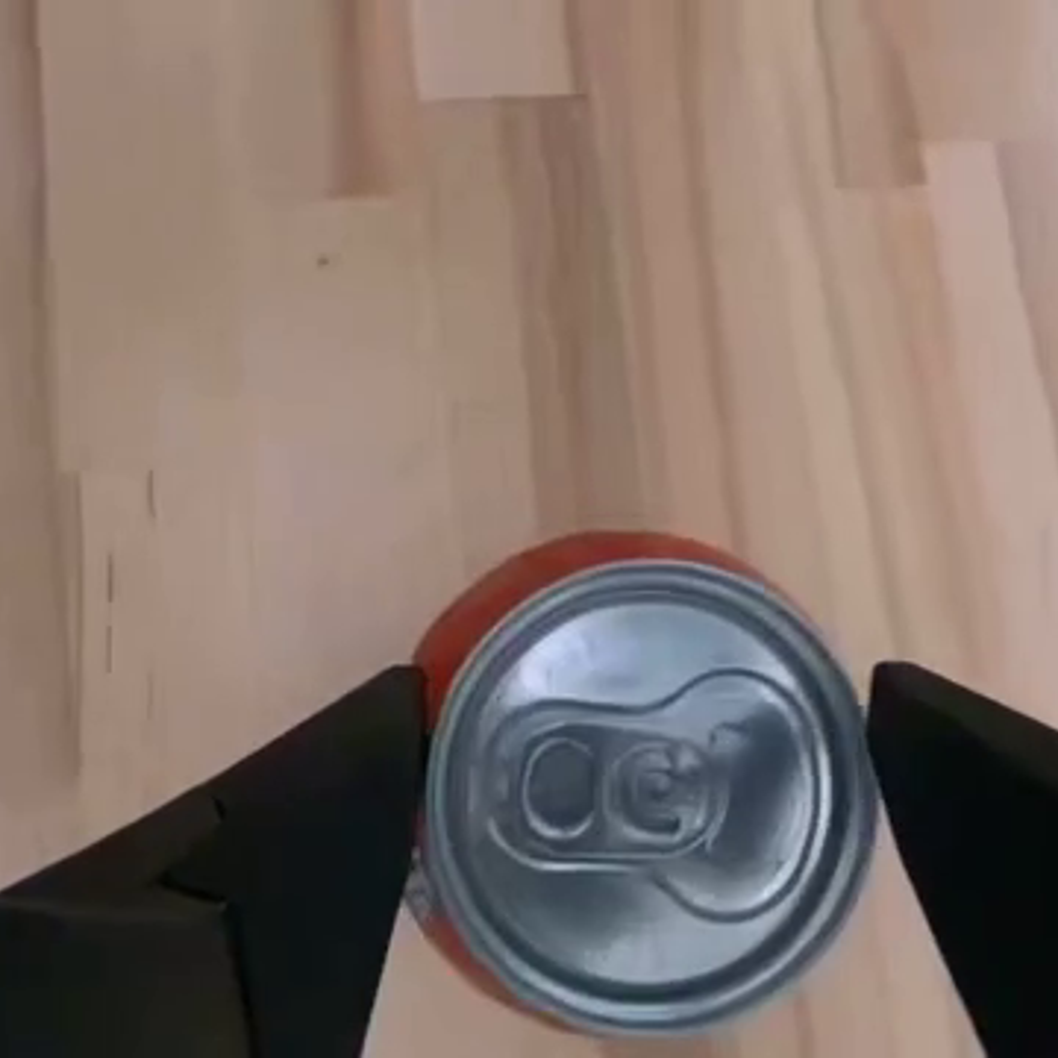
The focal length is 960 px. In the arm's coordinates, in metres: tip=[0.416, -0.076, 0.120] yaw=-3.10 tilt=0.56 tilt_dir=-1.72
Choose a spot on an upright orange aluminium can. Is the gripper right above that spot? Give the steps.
Upright orange aluminium can: at (642, 792)
Spot straight below the gripper: (657, 697)
Error right in the picture ≈ -0.001 m
Error up in the picture ≈ -0.010 m
Picture right, in the arm's axes = (cos(yaw), sin(yaw)) = (cos(-3.10), sin(-3.10)) = (-0.999, -0.042)
Picture up, in the arm's axes = (-sin(yaw), cos(yaw)) = (0.042, -0.999)
Move = error right × picture right + error up × picture up = -0.001 × (-0.999, -0.042) + (-0.010) × (0.042, -0.999) = (0.001, 0.010) m
Target = tip + move = (0.416, -0.076) + (0.001, 0.010) = (0.417, -0.066) m
Length of the move = √(0.001² + 0.010²) = 0.010 m
Lined up (within 0.02 m)? 0.010 < 0.02, so yes
